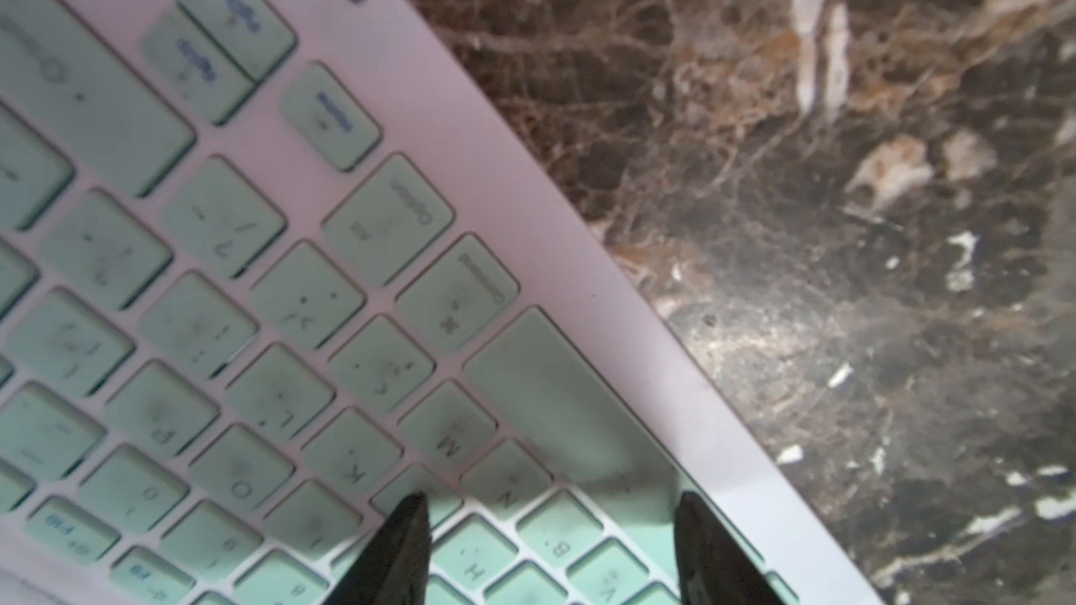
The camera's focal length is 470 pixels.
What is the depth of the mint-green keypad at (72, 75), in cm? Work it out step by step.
Actual span: about 1.6 cm
Endpoints: (28, 122), (103, 44)
Span in pixels = sqrt((103 - 28)^2 + (122 - 44)^2) = 108 px
Depth = focal length * actual span / span in pixels = 470 * 1.6 / 108 = 7.0 cm
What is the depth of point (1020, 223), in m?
0.092
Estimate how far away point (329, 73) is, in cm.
7.1
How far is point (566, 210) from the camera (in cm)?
8.3
